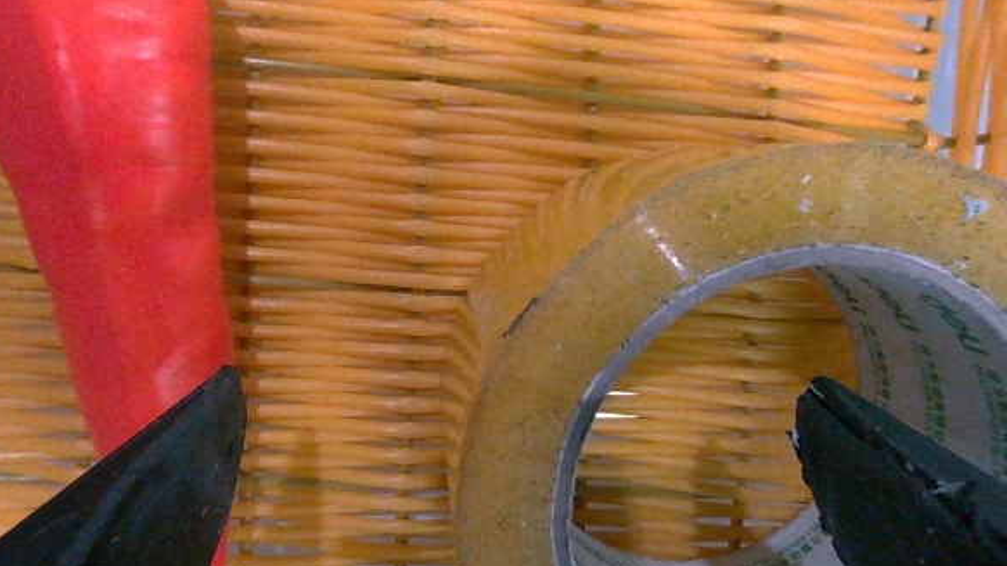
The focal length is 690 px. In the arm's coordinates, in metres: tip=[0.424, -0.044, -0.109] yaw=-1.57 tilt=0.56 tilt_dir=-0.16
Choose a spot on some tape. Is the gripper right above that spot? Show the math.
Tape: at (679, 225)
Spot straight below the gripper: (512, 397)
Offset right in the picture ≈ 0.021 m
Offset up in the picture ≈ 0.025 m
Picture right, in the arm's axes = (cos(yaw), sin(yaw)) = (cos(-1.57), sin(-1.57)) = (0.001, -1.000)
Picture up, in the arm's axes = (-sin(yaw), cos(yaw)) = (1.000, 0.001)
Move = offset right · picture right + offset up · picture up = 0.021 · (0.001, -1.000) + 0.025 · (1.000, 0.001) = (0.025, -0.021) m
Target = tip + move = (0.424, -0.044) + (0.025, -0.021) = (0.449, -0.065) m
Length of the move = √(0.025² + (-0.021)²) = 0.033 m
Lined up (within 0.02 m)? 0.033 ≥ 0.02, so no
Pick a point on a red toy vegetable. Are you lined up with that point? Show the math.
Red toy vegetable: at (82, 139)
Spot straight below the gripper: (512, 397)
Offset right in the picture ≈ -0.066 m
Offset up in the picture ≈ 0.037 m
Picture right, in the arm's axes = (cos(yaw), sin(yaw)) = (cos(-1.57), sin(-1.57)) = (0.001, -1.000)
Picture up, in the arm's axes = (-sin(yaw), cos(yaw)) = (1.000, 0.001)
Move = offset right · picture right + offset up · picture up = -0.066 · (0.001, -1.000) + 0.037 · (1.000, 0.001) = (0.037, 0.066) m
Target = tip + move = (0.424, -0.044) + (0.037, 0.066) = (0.461, 0.022) m
Length of the move = √(0.037² + 0.066²) = 0.076 m
Lined up (within 0.02 m)? 0.076 ≥ 0.02, so no
